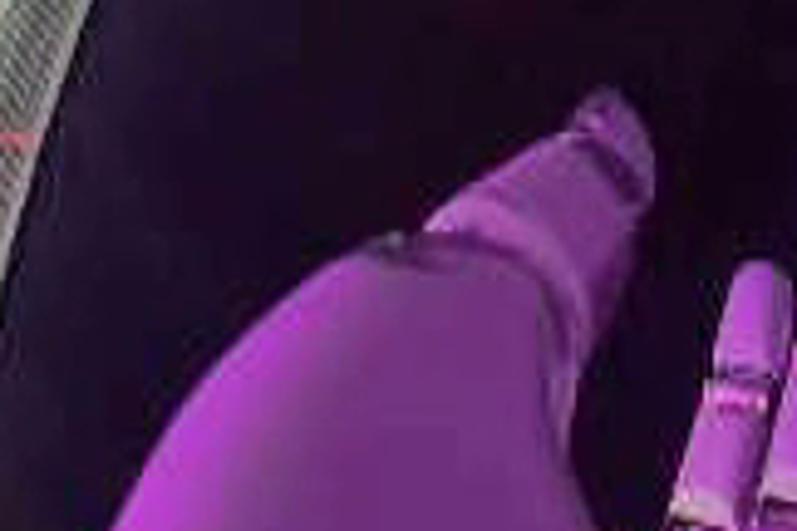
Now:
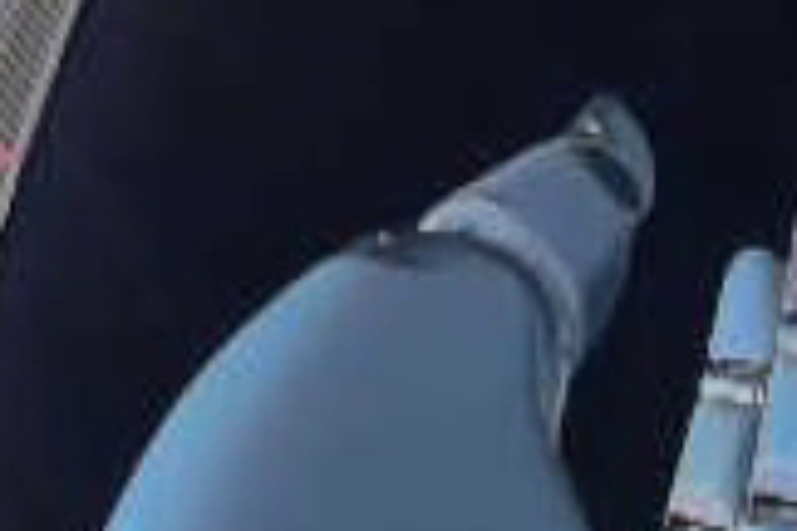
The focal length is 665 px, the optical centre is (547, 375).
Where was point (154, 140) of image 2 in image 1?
[172, 126]
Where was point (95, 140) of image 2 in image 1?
[112, 127]
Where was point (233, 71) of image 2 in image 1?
[250, 56]
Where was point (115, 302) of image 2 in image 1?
[134, 287]
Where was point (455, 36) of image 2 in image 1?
[472, 20]
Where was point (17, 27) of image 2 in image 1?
[31, 16]
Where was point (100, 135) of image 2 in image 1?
[117, 122]
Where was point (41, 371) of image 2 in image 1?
[61, 357]
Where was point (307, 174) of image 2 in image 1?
[326, 158]
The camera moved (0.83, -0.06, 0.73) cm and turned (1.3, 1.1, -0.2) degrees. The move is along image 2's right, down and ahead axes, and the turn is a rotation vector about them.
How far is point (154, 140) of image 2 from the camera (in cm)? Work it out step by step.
Match in image 1: (172, 126)
Lens distortion: too large to triangulate
Depth ≈ 95.4 cm
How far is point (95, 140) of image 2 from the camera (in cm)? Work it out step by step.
Match in image 1: (112, 127)
Lens distortion: too large to triangulate
Depth ≈ 101.8 cm
